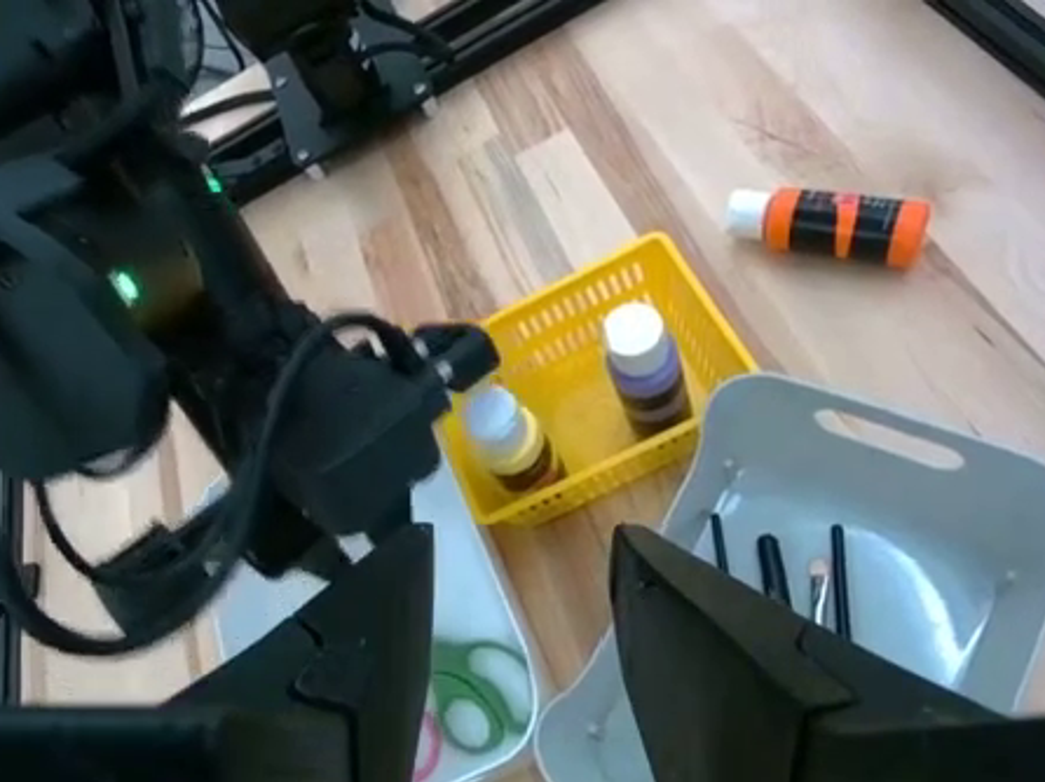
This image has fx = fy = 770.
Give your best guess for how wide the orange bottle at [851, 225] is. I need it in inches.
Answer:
Roughly 1.3 inches
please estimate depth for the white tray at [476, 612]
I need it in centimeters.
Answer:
Roughly 41.2 centimeters
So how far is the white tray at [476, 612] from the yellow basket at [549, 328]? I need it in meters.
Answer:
Roughly 0.164 meters
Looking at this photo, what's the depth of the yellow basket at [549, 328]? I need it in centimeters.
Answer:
Roughly 43.9 centimeters
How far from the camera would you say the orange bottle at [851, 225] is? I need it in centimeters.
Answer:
Roughly 40.1 centimeters
